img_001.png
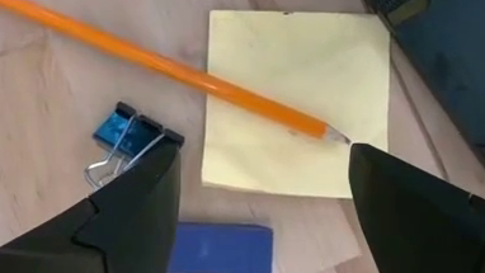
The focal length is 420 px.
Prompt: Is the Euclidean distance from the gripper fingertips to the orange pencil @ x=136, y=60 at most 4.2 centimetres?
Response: No.

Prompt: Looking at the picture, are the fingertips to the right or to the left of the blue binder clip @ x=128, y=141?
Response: right

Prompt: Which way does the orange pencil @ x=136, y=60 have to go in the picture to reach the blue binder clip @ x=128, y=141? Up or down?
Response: down

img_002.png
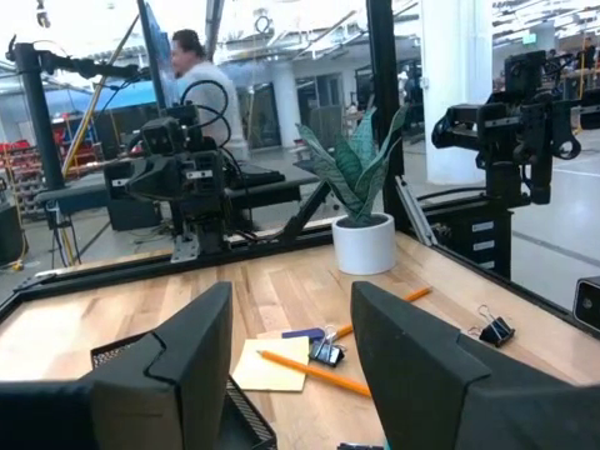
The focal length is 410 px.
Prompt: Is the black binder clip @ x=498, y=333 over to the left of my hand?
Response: No.

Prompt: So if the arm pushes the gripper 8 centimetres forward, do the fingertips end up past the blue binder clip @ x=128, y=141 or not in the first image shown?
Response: Yes.

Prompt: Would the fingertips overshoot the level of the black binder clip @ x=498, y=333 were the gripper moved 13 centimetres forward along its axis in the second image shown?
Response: No.

